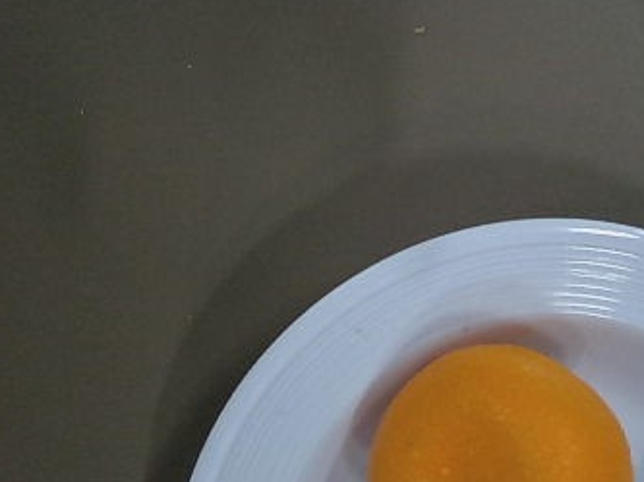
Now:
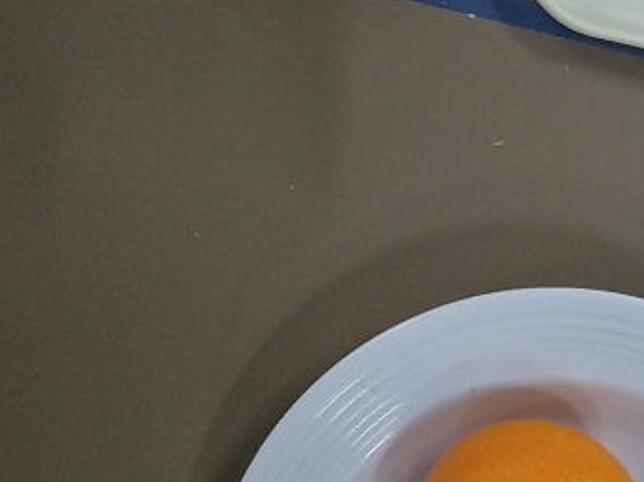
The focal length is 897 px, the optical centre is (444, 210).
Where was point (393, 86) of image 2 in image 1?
out of view
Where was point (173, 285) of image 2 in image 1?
[56, 169]
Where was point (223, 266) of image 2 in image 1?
[112, 150]
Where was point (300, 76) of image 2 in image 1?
out of view
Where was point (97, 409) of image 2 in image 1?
out of view
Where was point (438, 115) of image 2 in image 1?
out of view
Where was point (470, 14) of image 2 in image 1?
out of view
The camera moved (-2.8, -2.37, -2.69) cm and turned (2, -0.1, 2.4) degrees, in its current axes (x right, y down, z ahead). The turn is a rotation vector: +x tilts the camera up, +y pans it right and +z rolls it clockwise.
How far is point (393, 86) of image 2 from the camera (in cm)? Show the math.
Match in image 1: out of view, so can't triangulate
Depth by eye ≈ 31.5 cm
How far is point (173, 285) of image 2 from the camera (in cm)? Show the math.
Match in image 1: (56, 169)
Lens distortion: small
Corrected for the turn = (56, 169) rotated by (-2, 0.1, -2.4) degrees = (57, 217)
Disparity in x = 57 − 173 = -116 px
Pixels from centre = 57 − 444 = -387 px
Depth = (focal length × move right − pixels from centre × move ahead) / disparity = (897 × (-2.8) − (-387) × (-2.69)) / (-116) = (-2511.6 − 1041.03) / (-116) = -3552.63 / (-116) = 30.6 cm
